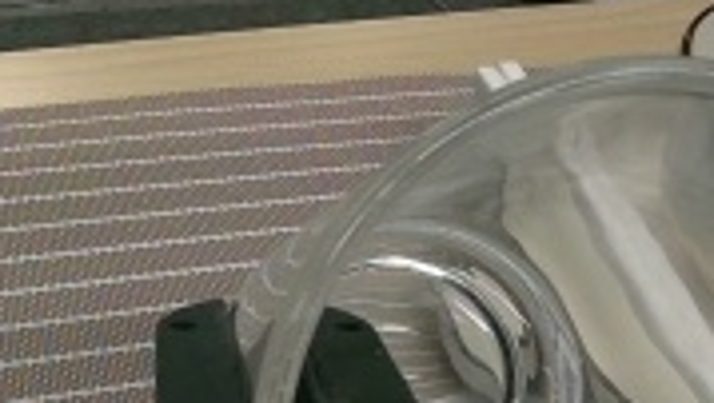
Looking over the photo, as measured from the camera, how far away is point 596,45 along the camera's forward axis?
45.0 cm

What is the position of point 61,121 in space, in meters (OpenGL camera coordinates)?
(-0.103, 0.029, -0.296)

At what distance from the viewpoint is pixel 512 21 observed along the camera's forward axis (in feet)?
1.48

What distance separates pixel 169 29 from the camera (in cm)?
156.9

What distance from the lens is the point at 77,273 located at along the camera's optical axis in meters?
0.25

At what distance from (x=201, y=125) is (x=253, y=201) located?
0.136 feet

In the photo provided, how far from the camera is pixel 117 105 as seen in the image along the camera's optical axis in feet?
1.01

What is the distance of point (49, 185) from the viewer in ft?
0.89

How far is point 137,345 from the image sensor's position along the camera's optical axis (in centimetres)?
23.3

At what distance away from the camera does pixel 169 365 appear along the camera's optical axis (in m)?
0.09

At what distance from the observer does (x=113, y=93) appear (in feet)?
1.13

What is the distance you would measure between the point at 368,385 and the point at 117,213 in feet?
0.63

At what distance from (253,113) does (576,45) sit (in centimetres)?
19.0

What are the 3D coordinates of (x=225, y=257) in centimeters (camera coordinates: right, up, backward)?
(-4.1, -1.7, -26.6)

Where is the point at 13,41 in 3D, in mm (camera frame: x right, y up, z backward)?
(-587, 277, -1445)
